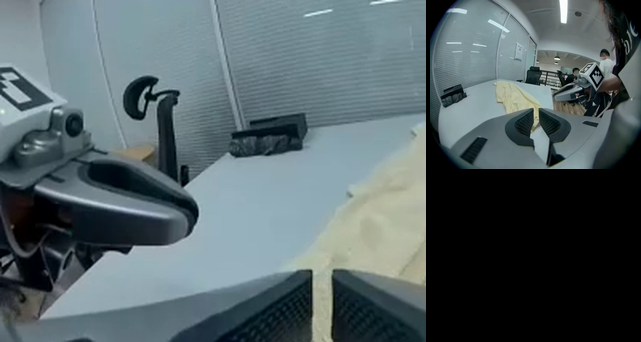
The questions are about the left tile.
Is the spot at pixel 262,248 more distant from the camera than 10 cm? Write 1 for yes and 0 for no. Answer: 1
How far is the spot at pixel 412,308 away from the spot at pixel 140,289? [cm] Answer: around 39.4 cm
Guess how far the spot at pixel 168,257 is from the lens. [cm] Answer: around 43.7 cm
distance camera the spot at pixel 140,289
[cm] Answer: around 38.0 cm
